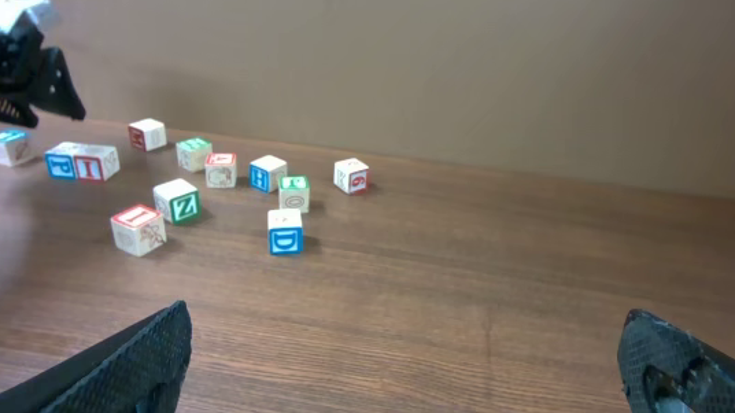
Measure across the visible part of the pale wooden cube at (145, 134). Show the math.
Actual size ≈ 4.2 cm
Opposite edges: (129, 138), (164, 131)
Size in the image = √((164 - 129)² + (138 - 131)²) = 36 px
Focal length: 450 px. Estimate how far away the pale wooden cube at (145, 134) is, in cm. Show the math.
Depth = focal length · actual size / size in the image = 450 · 4.2 / 36 = 52.5 cm
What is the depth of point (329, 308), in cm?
35.0
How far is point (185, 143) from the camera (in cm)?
51.6
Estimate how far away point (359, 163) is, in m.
0.52
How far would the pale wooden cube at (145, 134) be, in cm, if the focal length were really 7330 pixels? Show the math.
Depth = focal length · actual size / size in the image = 7330 · 4.2 / 36 = 855.2 cm
